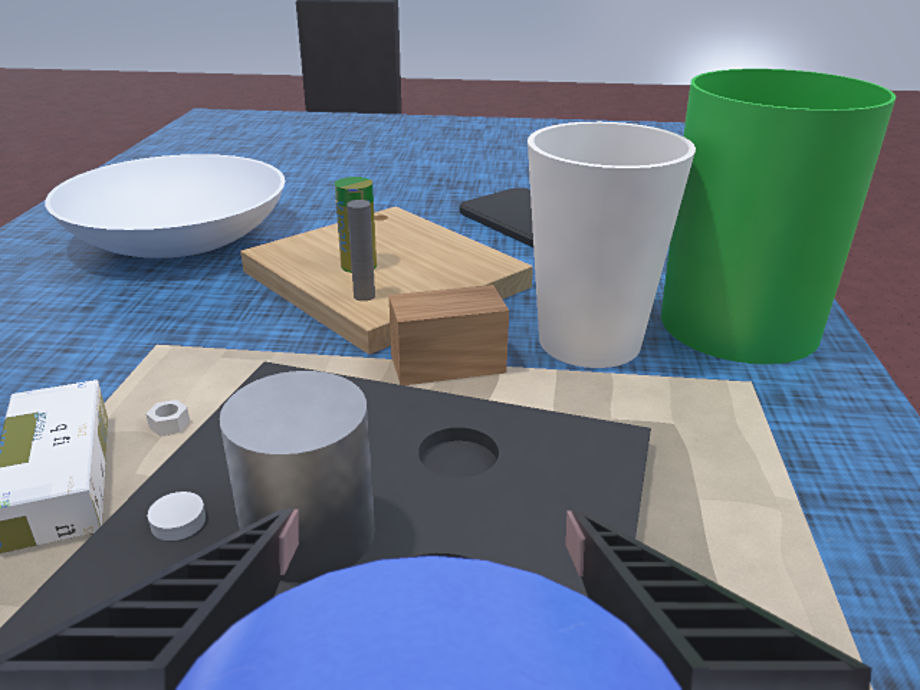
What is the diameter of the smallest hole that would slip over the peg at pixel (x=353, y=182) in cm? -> 2.3 cm
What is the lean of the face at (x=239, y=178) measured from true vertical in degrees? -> 38°
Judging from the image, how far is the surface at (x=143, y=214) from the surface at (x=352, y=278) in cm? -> 24.1 cm
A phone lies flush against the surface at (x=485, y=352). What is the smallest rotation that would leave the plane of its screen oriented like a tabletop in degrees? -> 90°
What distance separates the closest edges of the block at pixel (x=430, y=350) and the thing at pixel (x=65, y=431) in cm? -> 14.1 cm
